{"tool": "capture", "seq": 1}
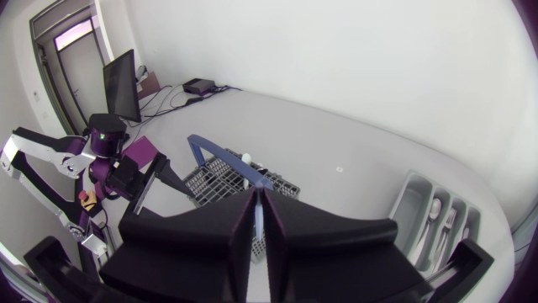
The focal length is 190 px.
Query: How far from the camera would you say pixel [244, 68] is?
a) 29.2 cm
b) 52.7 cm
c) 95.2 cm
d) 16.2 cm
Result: c
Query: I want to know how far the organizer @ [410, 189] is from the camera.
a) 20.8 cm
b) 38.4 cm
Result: b
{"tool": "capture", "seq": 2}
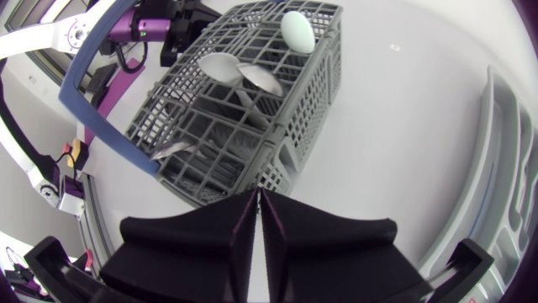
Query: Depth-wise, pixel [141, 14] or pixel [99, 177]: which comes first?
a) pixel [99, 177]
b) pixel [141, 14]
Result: b
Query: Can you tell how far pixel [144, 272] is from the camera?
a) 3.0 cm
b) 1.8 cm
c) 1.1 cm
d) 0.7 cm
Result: a
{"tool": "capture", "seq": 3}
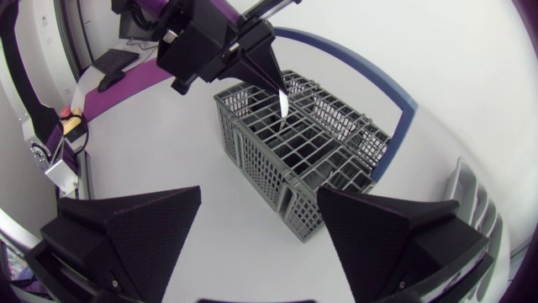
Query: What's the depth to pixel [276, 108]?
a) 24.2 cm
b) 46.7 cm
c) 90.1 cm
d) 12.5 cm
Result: a
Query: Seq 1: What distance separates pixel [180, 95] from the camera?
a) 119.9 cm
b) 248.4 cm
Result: a
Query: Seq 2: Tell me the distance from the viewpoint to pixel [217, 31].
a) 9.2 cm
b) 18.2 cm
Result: b
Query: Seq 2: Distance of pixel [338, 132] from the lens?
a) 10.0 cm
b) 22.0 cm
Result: b
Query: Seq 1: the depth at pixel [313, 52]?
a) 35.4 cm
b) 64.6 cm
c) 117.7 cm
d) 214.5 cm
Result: b
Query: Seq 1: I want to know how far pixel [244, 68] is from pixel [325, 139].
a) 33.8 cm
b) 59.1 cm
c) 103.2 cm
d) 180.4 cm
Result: b
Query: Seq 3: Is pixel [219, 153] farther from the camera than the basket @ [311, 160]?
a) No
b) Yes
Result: b
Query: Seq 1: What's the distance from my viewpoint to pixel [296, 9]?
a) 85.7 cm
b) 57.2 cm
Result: b
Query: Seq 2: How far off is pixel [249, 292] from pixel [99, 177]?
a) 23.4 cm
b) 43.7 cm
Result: b
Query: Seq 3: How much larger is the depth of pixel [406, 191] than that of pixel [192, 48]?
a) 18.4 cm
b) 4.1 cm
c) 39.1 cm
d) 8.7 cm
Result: a
